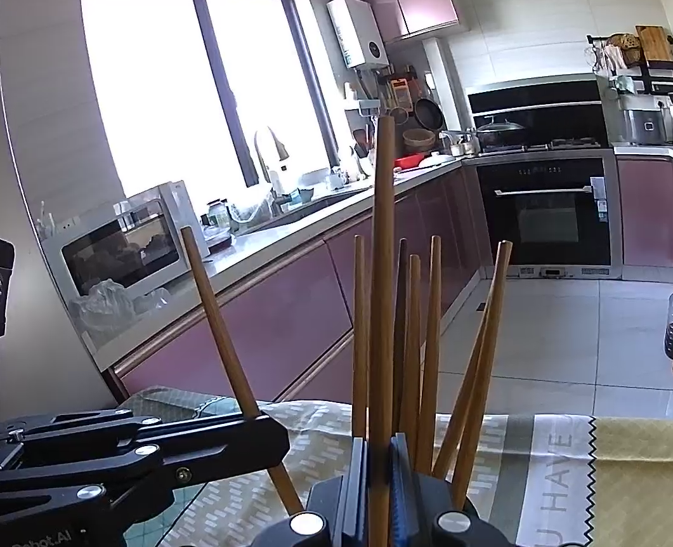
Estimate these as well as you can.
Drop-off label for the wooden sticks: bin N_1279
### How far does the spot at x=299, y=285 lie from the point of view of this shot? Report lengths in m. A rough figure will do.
1.08 metres from the camera.

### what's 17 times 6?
102

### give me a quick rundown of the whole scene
It's a bright kitchen with pinkish-purple cabinets, a long counter under a window and a stove with an oven at the back. In the foreground, black robot grippers are over a cloth-covered surface, with several thin wooden sticks that look like chopsticks standing up in front of them.

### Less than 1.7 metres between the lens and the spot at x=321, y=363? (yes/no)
yes

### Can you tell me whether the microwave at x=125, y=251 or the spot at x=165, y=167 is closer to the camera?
Pretty sure it's the microwave at x=125, y=251.

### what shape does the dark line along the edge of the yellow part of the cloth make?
It makes a zigzag.

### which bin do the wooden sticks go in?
Bin N_1279

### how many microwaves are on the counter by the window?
Just one

